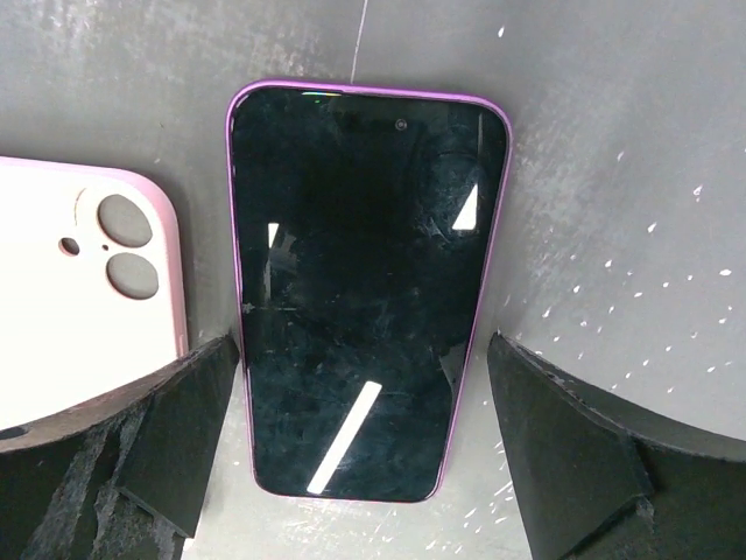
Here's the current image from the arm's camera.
How far must the fingertips go to be at the pink case seen at (82,292)? Answer in a sentence.
Answer: The straight-line distance between the gripper tips and the pink case seen at (82,292) is 9 cm.
please estimate depth for the phone seen at (368,286)
Answer in a sentence.
Answer: The phone seen at (368,286) sits 13 cm from the camera.
